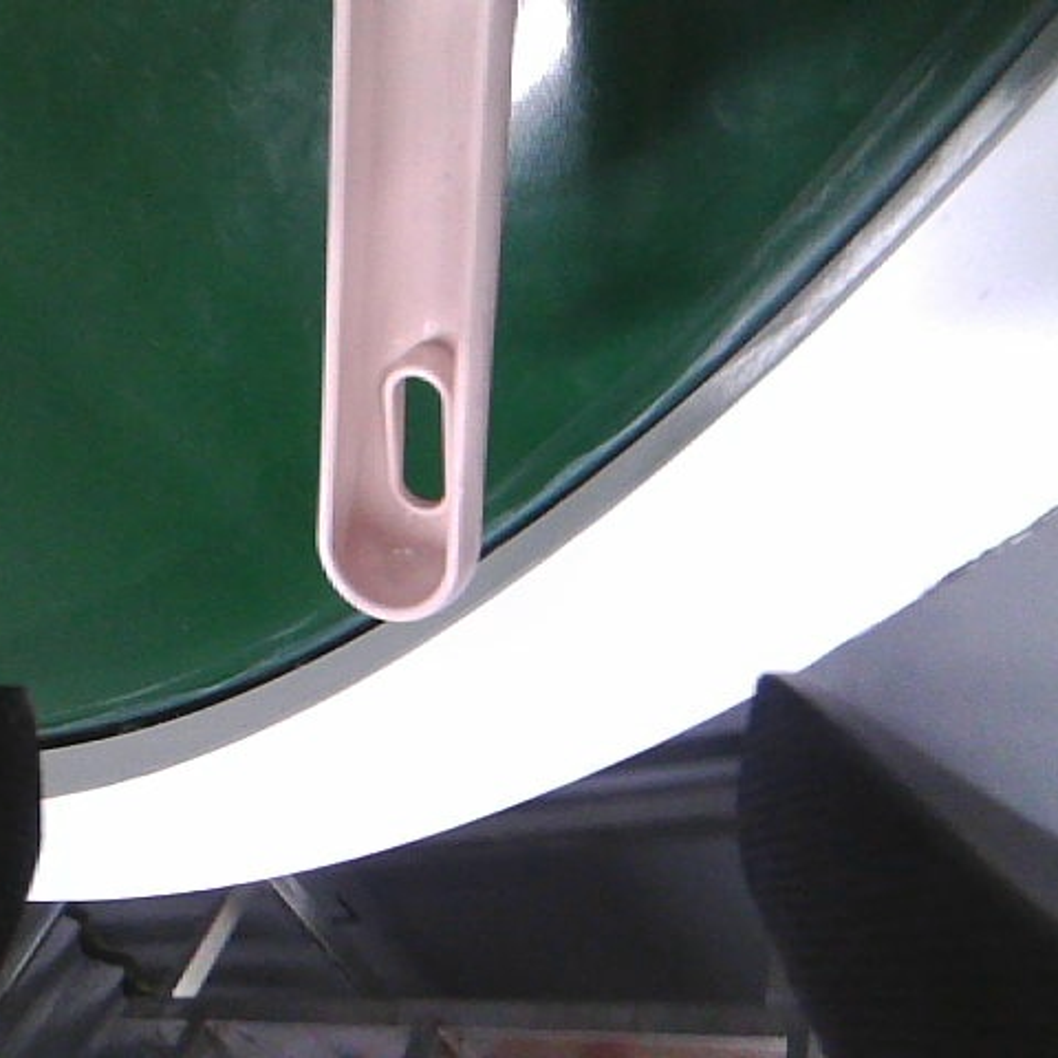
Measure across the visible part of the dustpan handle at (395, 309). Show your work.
Actual size ~ 3.0 cm
Endpoints: (326, 307), (494, 312)
Apparent size = sqrt((494 - 326)**2 + (312 - 307)**2) = 168 px
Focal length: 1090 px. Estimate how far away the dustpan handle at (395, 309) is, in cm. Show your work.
Distance from the camera = focal length * actual size / apparent size = 1090 * 3.0 / 168 = 19.5 cm
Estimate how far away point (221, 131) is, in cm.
28.4
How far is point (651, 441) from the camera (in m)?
0.255
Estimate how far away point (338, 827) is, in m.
0.368
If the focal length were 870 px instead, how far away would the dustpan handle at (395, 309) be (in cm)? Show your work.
Distance from the camera = focal length * actual size / apparent size = 870 * 3.0 / 168 = 15.5 cm
